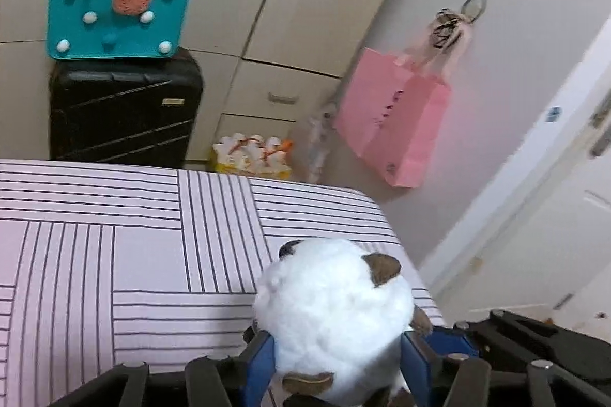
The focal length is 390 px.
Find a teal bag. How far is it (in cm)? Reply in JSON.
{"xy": [109, 6], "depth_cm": 54.9}
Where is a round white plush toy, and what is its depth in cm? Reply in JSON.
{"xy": [336, 305], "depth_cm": 15.1}
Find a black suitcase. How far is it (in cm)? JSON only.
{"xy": [118, 111], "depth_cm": 69.2}
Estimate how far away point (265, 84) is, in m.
1.075
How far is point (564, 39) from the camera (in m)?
0.563
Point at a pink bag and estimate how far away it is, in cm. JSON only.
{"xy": [396, 100], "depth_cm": 87.3}
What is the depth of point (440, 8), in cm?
83.8
